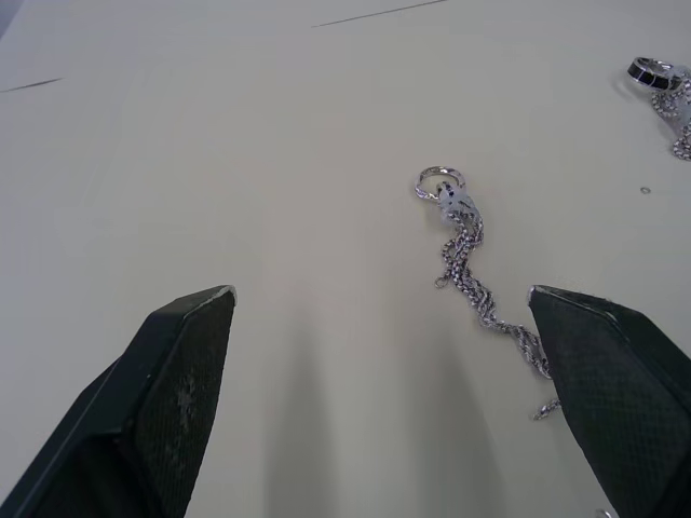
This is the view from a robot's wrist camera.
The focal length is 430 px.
<question>ok so the surface at (665, 105) and the surface at (645, 387), which one is further away from the camera in this shot</question>
<answer>surface at (665, 105)</answer>
<question>What's the depth to the surface at (279, 407), in cm? Round it. Number only.</question>
<answer>13</answer>
<question>How far apart, point to point, are the surface at (279, 407) and the surface at (536, 299), in cm? Round it. Number only.</question>
<answer>8</answer>
<question>How far away does the surface at (427, 346) sit from the point where this was shot, in cm? Round it. Number only.</question>
<answer>14</answer>
<question>depth from camera for the surface at (324, 389)
Report lengths in cm. Round it. Number only.</question>
<answer>13</answer>
<question>Where along the depth axis is the surface at (204, 350), counting from the camera, in cm? Round it. Number only.</question>
<answer>8</answer>
<question>How much distance separates the camera from the surface at (536, 299), in cm? Round it. Number only.</question>
<answer>10</answer>
<question>Give me the direct distance from the surface at (324, 389) to the surface at (204, 350). Report lengths in cm. Round it. Number only.</question>
<answer>6</answer>
